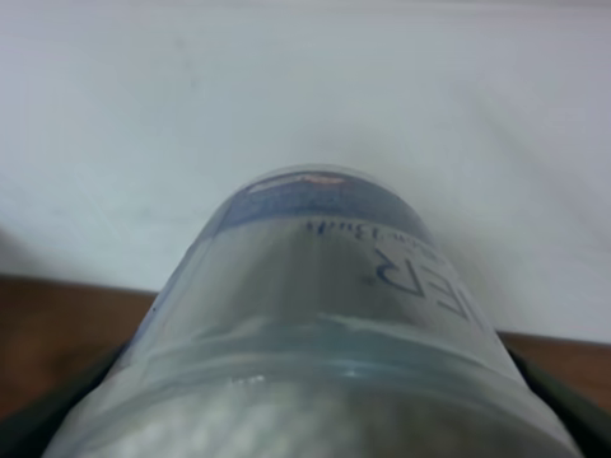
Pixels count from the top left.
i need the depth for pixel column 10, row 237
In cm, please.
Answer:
48.6 cm
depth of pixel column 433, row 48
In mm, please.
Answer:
250 mm
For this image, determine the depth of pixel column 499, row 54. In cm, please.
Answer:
24.7 cm
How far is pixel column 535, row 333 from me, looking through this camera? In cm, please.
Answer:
46.8 cm
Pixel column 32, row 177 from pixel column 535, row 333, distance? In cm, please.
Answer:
55.9 cm
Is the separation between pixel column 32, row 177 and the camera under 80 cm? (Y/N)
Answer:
Y
